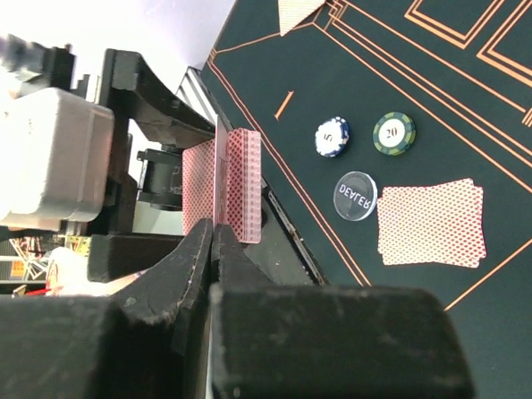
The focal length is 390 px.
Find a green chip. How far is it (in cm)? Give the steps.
Location: (395, 126)
Opposite edges: (394, 112), (394, 155)
Apparent span = 155 - 112 = 43 px
Physical span ≈ 4.1 cm
Depth = focal length × physical span / apparent span = 390 × 4.1 / 43 = 37.2 cm
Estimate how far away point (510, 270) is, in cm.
27.2
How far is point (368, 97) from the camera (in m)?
0.396
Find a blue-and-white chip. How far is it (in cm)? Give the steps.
Location: (332, 135)
Opposite edges: (332, 118), (332, 157)
Apparent span = 157 - 118 = 39 px
Physical span ≈ 4.2 cm
Depth = focal length × physical span / apparent span = 390 × 4.2 / 39 = 42.0 cm
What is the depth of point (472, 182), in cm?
30.1
